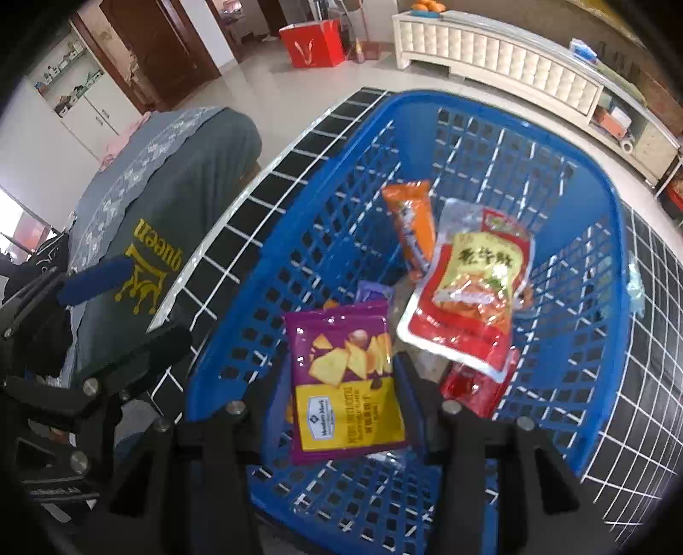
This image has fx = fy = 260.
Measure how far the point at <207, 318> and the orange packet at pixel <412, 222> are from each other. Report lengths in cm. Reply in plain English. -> They're about 23 cm apart.
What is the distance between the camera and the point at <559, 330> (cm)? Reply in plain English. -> About 13 cm from the camera.
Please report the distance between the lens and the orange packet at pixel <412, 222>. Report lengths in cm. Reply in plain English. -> The orange packet at pixel <412, 222> sits about 18 cm away.
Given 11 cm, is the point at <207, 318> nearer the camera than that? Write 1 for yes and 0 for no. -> 0
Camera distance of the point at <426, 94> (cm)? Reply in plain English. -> Somewhere near 14 cm.
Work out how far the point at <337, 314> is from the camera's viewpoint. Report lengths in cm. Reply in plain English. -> Its depth is about 13 cm.
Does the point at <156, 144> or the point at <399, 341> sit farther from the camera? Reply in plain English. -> That's the point at <156, 144>.
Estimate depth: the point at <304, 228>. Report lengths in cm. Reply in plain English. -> That's 12 cm.
